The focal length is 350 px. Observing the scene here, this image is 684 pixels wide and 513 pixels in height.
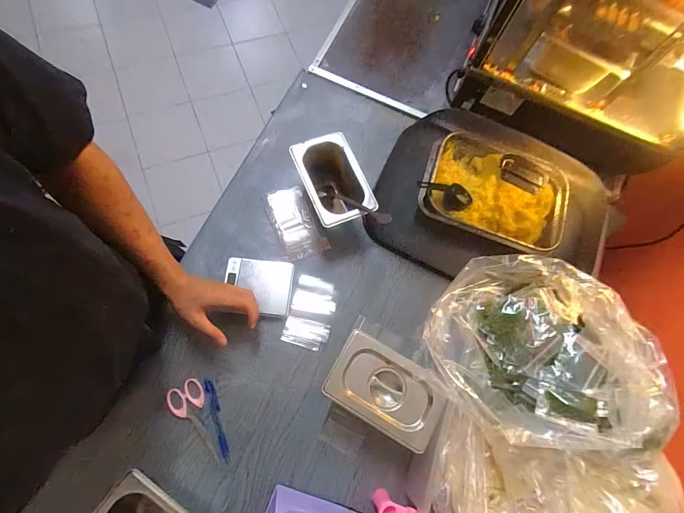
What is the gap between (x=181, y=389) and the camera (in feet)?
1.963

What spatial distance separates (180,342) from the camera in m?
0.609

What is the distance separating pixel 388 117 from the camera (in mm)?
827

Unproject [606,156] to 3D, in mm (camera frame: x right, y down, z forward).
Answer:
(586, -223, 767)

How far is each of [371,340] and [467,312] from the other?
160 mm

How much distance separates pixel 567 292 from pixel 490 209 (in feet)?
0.797

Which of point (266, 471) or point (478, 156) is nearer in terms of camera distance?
point (266, 471)

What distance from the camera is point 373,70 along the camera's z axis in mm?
986

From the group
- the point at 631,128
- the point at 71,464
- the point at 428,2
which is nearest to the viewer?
the point at 71,464

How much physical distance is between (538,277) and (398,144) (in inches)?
16.31

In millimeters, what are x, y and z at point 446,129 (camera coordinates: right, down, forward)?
(235, -287, 782)

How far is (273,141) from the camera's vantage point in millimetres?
796

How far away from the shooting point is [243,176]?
0.772m

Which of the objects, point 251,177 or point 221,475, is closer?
point 221,475

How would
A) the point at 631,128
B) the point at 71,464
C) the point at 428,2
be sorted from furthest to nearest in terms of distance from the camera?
the point at 428,2 → the point at 631,128 → the point at 71,464

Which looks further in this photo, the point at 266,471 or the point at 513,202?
the point at 513,202

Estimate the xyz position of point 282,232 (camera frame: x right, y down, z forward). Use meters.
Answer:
(-0.122, -0.049, 0.712)

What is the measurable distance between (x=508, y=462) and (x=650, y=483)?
164mm

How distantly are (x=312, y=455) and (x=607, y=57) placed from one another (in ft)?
2.970

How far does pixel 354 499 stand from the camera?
22.65 inches

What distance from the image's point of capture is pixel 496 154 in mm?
766

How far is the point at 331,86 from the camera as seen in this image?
0.849 metres

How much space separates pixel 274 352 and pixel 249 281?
14.3 centimetres
